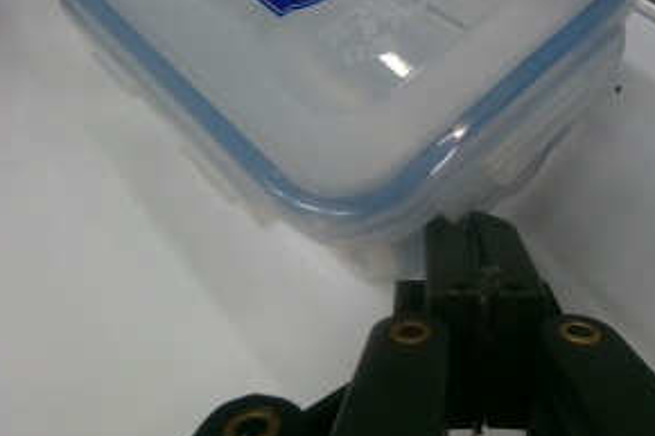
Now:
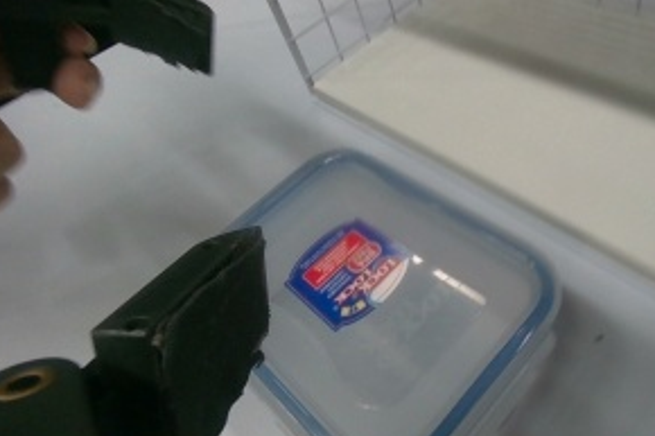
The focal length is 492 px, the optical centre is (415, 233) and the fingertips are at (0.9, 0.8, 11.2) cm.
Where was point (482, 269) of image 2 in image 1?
out of view
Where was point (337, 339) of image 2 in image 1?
[282, 27]
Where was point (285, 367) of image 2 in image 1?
[203, 73]
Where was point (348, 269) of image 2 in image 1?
out of view
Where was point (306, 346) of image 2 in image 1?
[231, 36]
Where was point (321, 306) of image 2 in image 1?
out of view
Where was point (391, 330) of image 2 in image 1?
[369, 16]
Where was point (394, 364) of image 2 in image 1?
[370, 59]
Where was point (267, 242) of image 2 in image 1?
out of view
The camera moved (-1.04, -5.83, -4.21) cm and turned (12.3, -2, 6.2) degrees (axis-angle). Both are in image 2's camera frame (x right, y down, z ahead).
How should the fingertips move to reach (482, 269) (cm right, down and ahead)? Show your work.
Match in image 1: out of view, so can't triangulate
Estimated depth ≈ 16.4 cm
Right of the camera = (x − centre x) × depth / focal length = (482 − 415) × 16.4 / 492 = 2.2 cm
Down from the camera = (y − centre y) × depth / focal length = (269 − 233) × 16.4 / 492 = 1.2 cm
Offset = (right, down, depth) − fingertips = (2.2, 1.2, 16.4) − (0.9, 0.8, 11.2) = (1.3, 0.4, 5.2) cm
Between the fingers? no
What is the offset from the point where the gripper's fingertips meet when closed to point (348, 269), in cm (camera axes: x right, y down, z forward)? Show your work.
Match in image 1: out of view, so can't triangulate
Estimated depth ≈ 17.2 cm
Right of the camera = (x − centre x) × depth / focal length = (348 − 415) × 17.2 / 492 = -2.3 cm
Down from the camera = (y − centre y) × depth / focal length = (269 − 233) × 17.2 / 492 = 1.3 cm
Offset = (right, down, depth) − fingertips = (-2.3, 1.3, 17.2) − (0.9, 0.8, 11.2) = (-3.2, 0.5, 6.0) cm
Between the fingers? no
